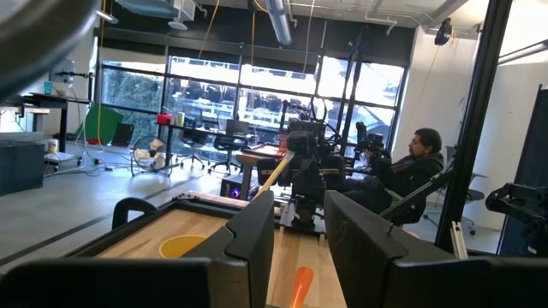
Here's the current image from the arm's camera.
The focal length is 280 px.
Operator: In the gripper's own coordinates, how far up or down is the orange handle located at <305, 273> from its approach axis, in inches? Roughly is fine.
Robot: Move 8 inches down.
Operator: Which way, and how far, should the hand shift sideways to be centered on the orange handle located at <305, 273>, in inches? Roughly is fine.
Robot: Best guess: 1 inch to the right.
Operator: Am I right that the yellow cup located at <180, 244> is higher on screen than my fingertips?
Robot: No.
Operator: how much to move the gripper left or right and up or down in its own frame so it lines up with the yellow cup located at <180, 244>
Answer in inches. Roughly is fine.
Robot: Go 6 inches to the left and 8 inches down.
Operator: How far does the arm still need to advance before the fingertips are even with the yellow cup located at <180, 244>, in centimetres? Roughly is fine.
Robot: Estimated 23 centimetres.
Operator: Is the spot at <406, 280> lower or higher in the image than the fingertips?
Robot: The spot at <406, 280> is lower in the image.
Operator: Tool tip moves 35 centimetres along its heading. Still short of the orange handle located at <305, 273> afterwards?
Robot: no
